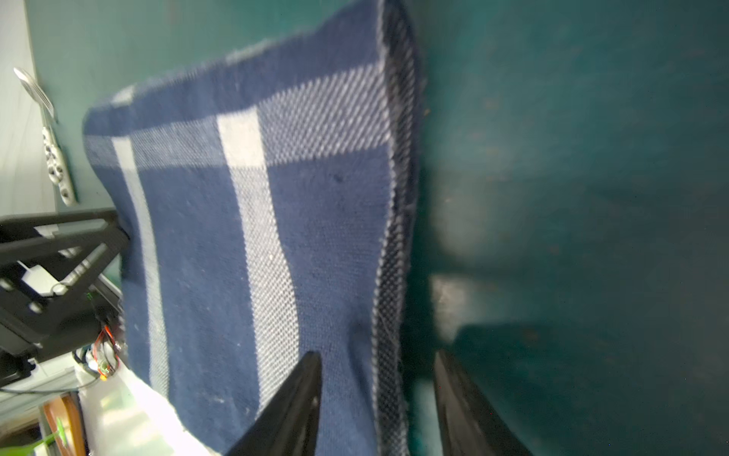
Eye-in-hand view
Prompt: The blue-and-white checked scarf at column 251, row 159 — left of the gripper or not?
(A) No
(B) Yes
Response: B

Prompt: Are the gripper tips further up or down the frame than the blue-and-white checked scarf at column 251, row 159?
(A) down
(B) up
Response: A

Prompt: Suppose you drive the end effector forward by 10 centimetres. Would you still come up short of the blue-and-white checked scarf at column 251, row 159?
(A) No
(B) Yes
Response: A

